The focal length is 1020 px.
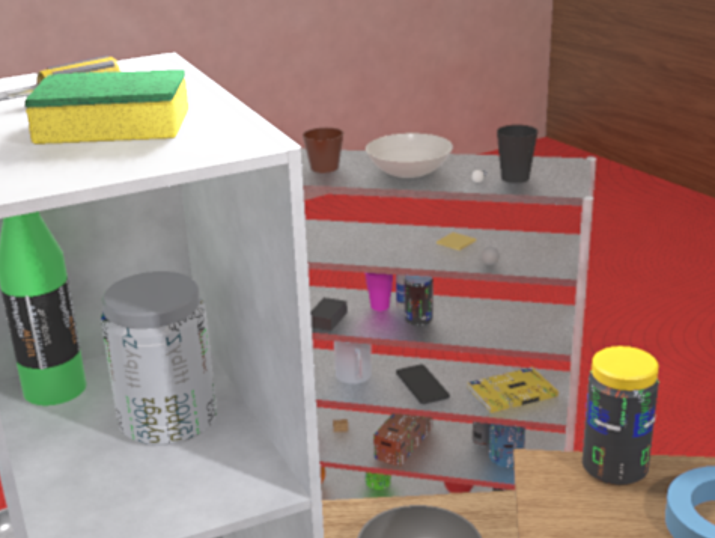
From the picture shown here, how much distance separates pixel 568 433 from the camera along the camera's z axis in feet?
7.474

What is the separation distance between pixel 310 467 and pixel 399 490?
1.914 m

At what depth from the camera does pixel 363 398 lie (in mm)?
2398

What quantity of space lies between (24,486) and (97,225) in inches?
10.30

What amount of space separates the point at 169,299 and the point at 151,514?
0.574 feet

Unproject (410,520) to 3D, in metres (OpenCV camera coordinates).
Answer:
(0.062, 0.295, 1.198)

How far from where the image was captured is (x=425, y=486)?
2.668 meters

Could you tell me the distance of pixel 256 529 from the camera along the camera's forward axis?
100.3 cm

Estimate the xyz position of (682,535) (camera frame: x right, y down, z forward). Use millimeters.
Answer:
(285, 234, 911)

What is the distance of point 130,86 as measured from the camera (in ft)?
2.349

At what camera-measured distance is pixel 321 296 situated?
8.166 feet

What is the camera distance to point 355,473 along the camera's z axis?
2721mm

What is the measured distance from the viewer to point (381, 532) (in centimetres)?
118.2
